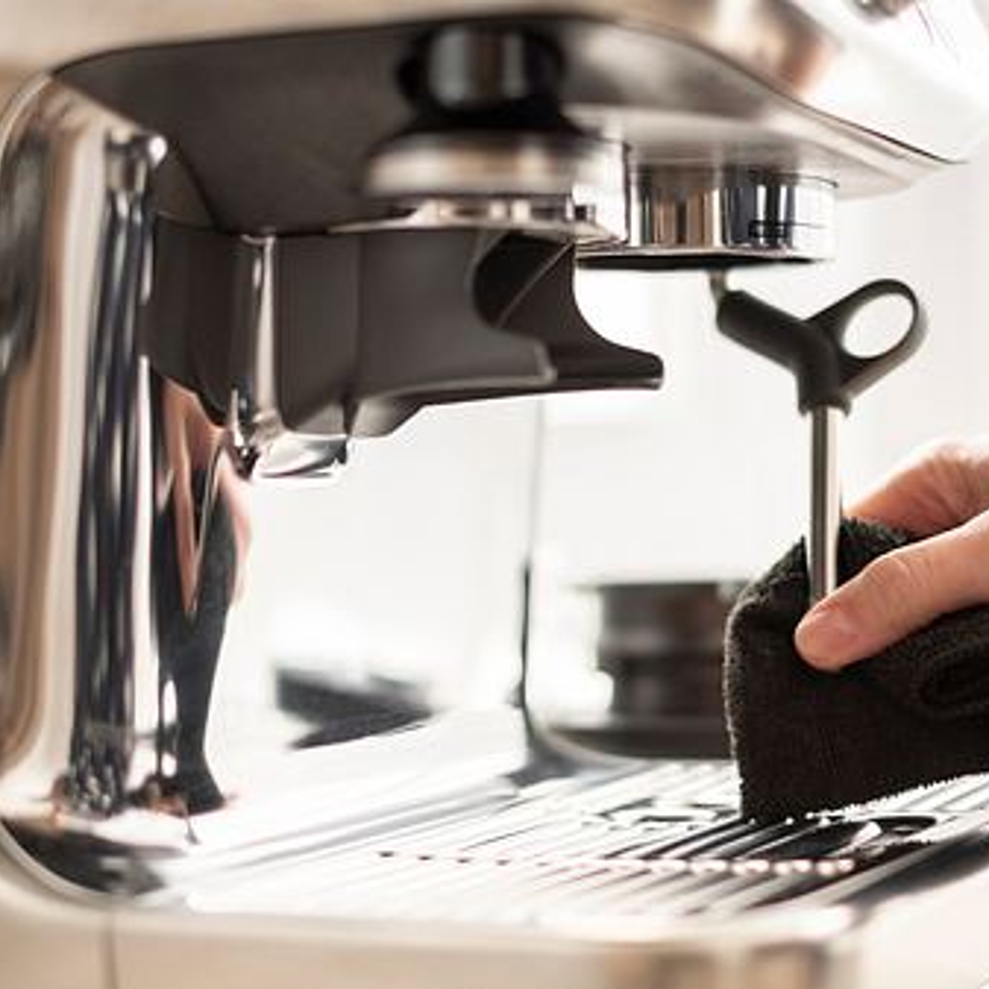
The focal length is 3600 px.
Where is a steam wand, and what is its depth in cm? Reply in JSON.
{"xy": [820, 385], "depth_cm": 99.6}
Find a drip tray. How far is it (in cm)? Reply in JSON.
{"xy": [635, 852], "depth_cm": 91.2}
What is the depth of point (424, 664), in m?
1.074
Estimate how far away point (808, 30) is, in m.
0.839
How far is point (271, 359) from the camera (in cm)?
92.9
